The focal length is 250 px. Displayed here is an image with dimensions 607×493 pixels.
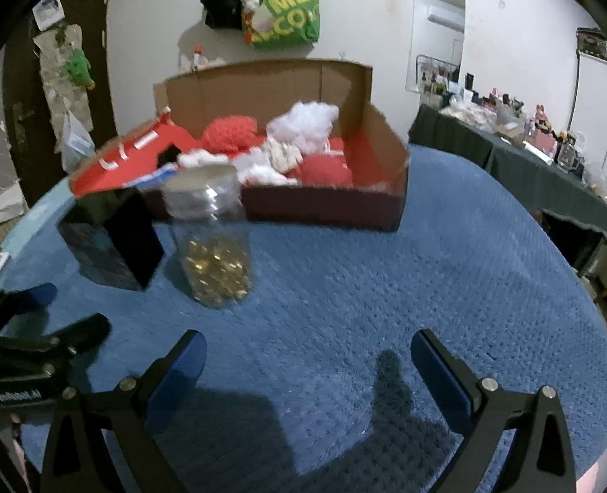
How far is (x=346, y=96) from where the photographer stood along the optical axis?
13.50 inches

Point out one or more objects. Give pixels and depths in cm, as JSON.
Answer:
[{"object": "red-lined carton", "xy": [327, 211], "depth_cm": 19.1}, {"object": "blue mat", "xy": [348, 287], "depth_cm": 15.8}]

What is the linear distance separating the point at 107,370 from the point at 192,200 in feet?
0.383

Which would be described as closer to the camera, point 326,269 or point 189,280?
point 189,280

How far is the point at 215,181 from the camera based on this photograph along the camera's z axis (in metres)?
0.108

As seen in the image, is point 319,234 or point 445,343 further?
point 319,234

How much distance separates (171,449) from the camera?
0.248 ft

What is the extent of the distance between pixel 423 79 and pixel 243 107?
1107 millimetres

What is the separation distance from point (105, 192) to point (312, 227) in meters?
0.167

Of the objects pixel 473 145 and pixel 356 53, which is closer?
pixel 473 145

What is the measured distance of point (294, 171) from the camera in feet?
0.857

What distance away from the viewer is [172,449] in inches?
2.98

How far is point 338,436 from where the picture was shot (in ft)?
0.288

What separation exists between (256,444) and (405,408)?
2.89 inches

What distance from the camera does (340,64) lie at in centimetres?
30.8

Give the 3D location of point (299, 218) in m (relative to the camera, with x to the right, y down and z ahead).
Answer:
(-0.003, -0.023, 0.201)

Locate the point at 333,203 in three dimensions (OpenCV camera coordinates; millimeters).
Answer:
(22, -32, 183)

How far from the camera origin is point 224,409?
0.097 meters
